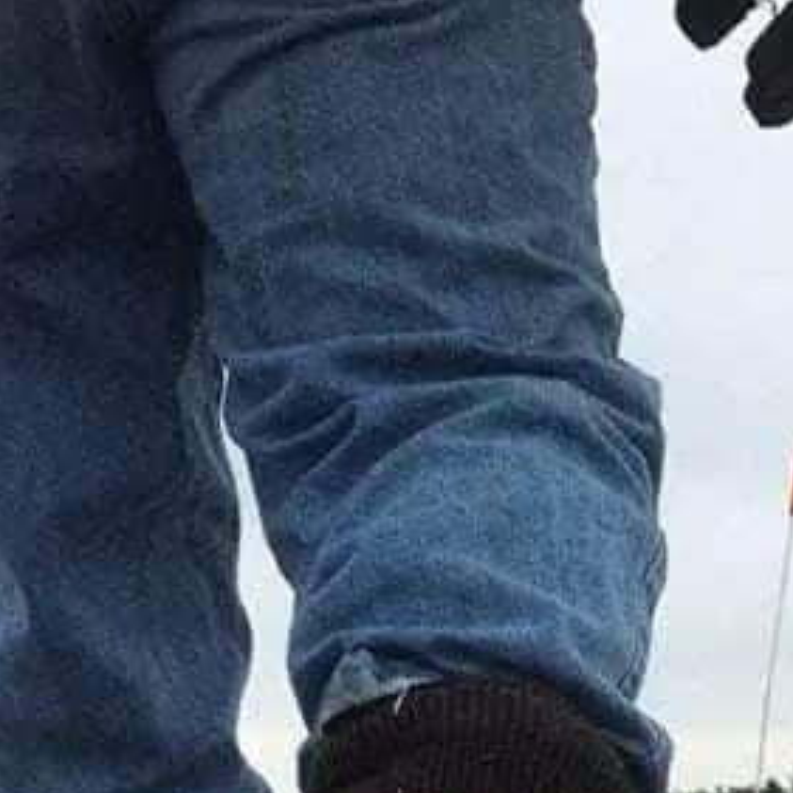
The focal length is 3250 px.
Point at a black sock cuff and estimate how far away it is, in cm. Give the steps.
Location: (478, 763)
Edges: (309, 740), (636, 785)
Size in the image = sqrt((636 - 309)**2 + (785 - 740)**2) = 330 px
Actual size ~ 14.5 cm
Depth = focal length * actual size / size in the image = 3250 * 14.5 / 330 = 142.8 cm
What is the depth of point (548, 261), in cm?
157.4
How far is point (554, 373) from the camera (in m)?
1.56
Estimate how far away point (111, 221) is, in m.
1.80
